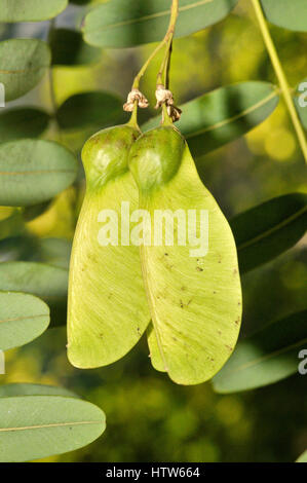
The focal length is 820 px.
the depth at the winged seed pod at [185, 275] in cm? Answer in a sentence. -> Along the camera's viewing axis, the winged seed pod at [185, 275] is 20.0 cm out.
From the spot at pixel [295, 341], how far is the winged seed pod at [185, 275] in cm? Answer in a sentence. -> Measured in 3D, the distance from the spot at pixel [295, 341] to the winged seed pod at [185, 275] is 8.7 cm.
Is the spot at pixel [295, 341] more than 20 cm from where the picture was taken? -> yes
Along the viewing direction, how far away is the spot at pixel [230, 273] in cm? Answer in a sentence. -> The distance from the camera to the spot at pixel [230, 273] is 19.9 cm.
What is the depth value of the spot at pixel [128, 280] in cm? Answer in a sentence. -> In this image, the depth of the spot at pixel [128, 280] is roughly 21.1 cm.
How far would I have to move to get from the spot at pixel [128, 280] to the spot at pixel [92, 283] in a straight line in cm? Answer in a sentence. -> In the real scene, the spot at pixel [128, 280] and the spot at pixel [92, 283] are separated by 0.9 cm, point to point.
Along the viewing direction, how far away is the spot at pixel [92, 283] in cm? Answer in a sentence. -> From the viewpoint of this photo, the spot at pixel [92, 283] is 21.0 cm away.
